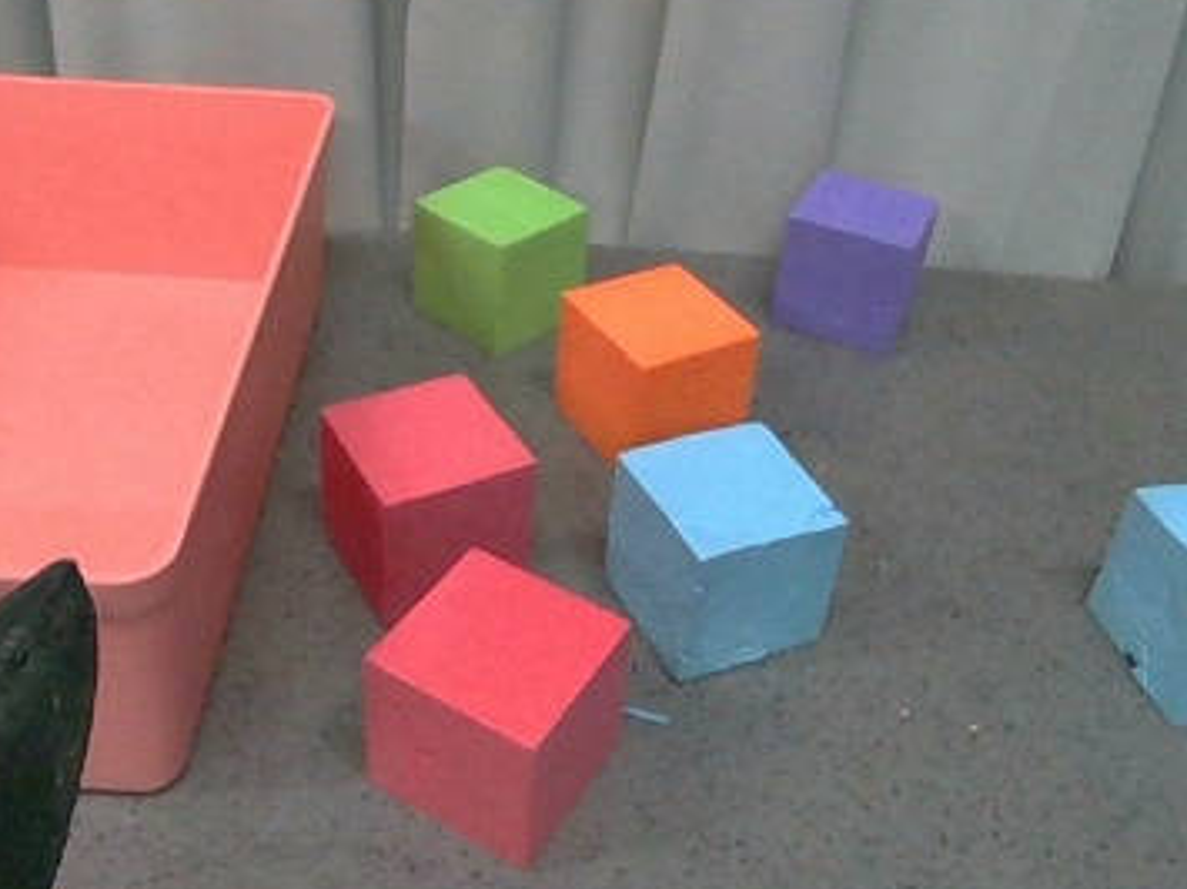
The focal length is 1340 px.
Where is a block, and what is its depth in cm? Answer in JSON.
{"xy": [496, 686], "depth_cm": 38.6}
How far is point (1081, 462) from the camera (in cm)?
59.2
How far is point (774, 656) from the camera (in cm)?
48.2
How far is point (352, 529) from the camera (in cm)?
48.8
